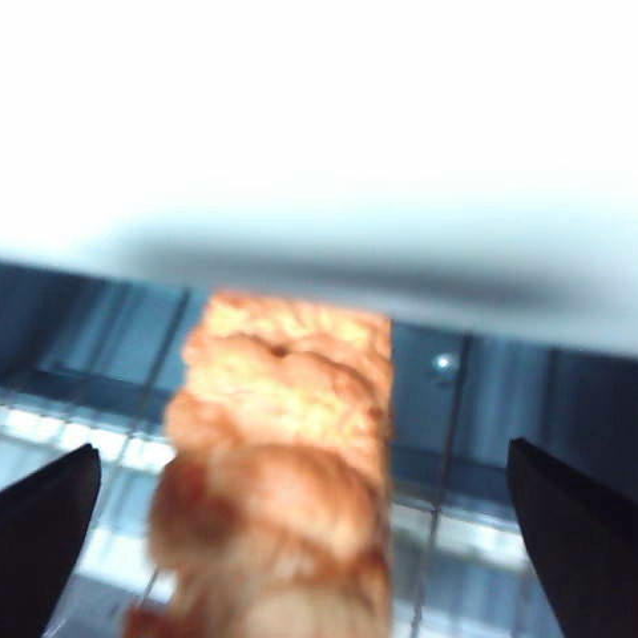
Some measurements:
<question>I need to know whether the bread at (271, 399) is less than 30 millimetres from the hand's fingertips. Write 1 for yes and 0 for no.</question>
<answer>1</answer>
